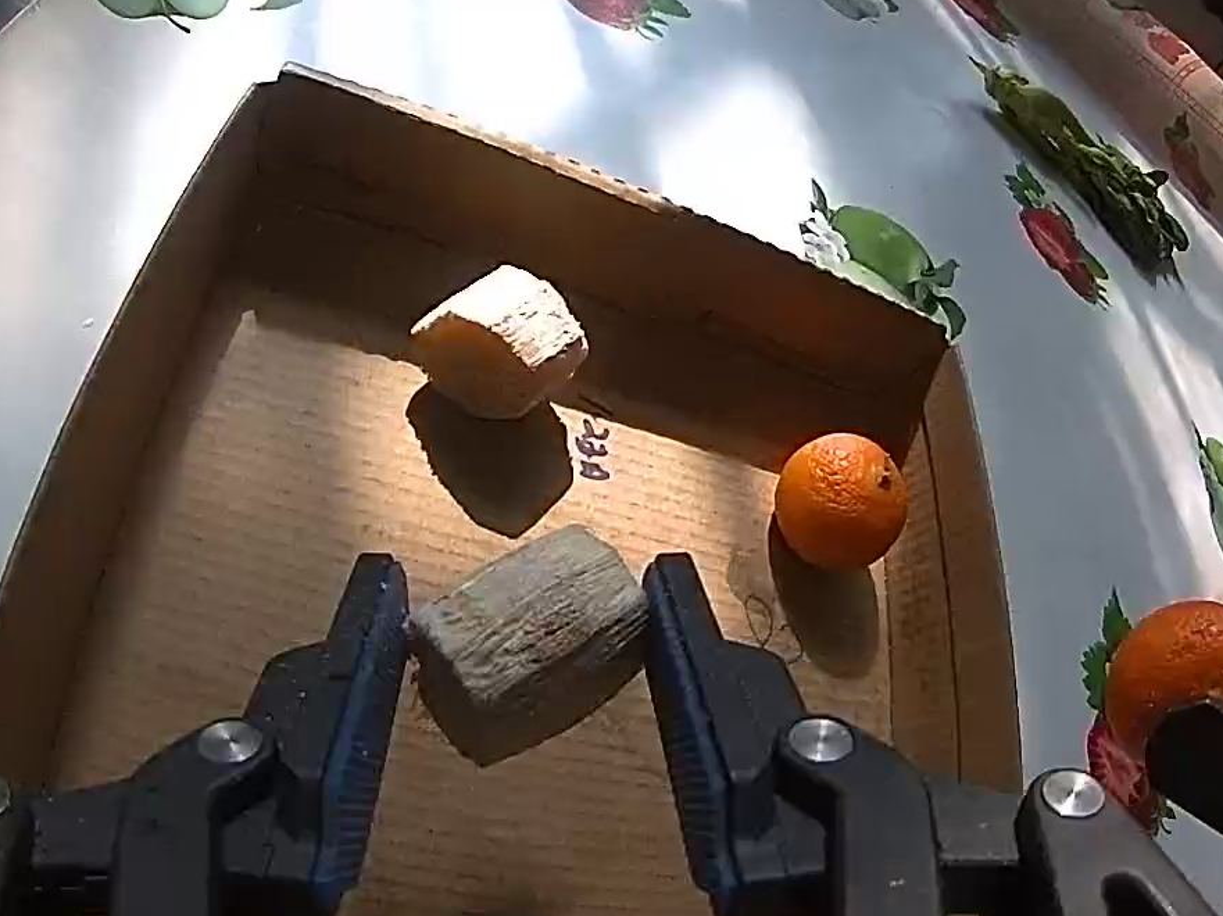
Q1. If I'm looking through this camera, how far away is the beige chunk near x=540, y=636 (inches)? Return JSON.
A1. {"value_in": 4.2}

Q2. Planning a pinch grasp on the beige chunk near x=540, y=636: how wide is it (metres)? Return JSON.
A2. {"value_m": 0.034}

